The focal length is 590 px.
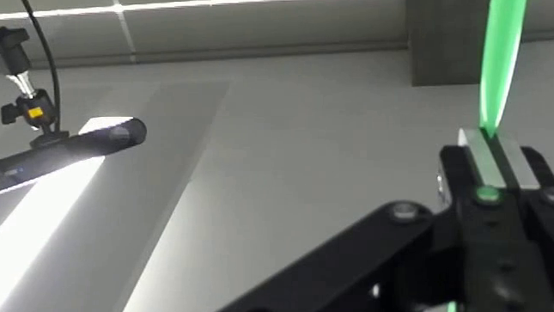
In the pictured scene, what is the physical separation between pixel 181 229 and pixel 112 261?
0.897 feet

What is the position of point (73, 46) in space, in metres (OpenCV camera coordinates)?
(-1.398, -0.775, 4.335)

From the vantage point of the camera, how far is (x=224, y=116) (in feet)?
10.599

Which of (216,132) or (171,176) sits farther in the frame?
(216,132)

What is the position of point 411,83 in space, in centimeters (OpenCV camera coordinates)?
(78.8, -41.9, 334.3)

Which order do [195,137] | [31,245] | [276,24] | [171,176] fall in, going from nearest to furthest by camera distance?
1. [31,245]
2. [171,176]
3. [195,137]
4. [276,24]

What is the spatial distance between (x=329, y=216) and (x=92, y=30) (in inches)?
102.82

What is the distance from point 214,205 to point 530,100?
1.594 metres

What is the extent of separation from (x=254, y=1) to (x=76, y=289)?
7.384ft

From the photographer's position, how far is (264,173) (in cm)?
268.6

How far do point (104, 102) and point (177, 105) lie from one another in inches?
20.35

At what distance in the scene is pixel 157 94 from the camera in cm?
346.4

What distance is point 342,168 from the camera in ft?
8.702

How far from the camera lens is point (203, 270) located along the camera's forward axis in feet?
7.160

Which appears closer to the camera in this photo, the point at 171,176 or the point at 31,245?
the point at 31,245

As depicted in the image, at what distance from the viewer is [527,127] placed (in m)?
2.573

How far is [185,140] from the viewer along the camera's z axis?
295.4 centimetres

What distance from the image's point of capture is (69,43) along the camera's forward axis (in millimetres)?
4331

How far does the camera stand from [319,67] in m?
3.683

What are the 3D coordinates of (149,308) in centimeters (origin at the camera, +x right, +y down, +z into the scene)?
(-39.7, 48.8, 206.1)

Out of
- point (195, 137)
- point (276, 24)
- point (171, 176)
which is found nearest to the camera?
point (171, 176)

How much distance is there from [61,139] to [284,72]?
3114 millimetres

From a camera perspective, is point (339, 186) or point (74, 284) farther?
point (339, 186)
